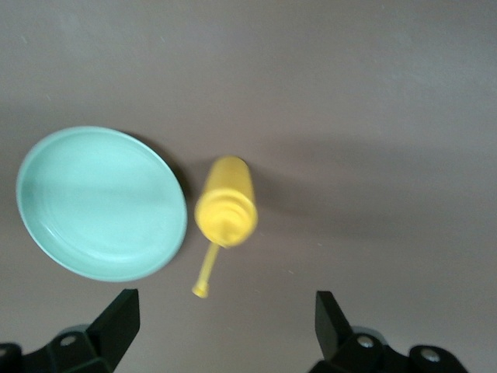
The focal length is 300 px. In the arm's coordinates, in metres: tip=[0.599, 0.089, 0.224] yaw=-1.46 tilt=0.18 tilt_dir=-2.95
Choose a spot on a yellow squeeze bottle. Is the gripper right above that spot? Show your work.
Yellow squeeze bottle: at (225, 210)
Going straight down, the gripper lands at: (234, 235)
Gap right in the picture ≈ -0.006 m
Gap up in the picture ≈ 0.023 m
Picture right, in the arm's axes = (cos(yaw), sin(yaw)) = (cos(-1.46), sin(-1.46)) = (0.111, -0.994)
Picture up, in the arm's axes = (-sin(yaw), cos(yaw)) = (0.994, 0.111)
Move = gap right × picture right + gap up × picture up = -0.006 × (0.111, -0.994) + 0.023 × (0.994, 0.111) = (0.022, 0.009) m
Target = tip + move = (0.599, 0.089) + (0.022, 0.009) = (0.621, 0.098) m
Length of the move = √(0.022² + 0.009²) = 0.024 m
Lined up (within 0.02 m)? 0.024 ≥ 0.02, so no
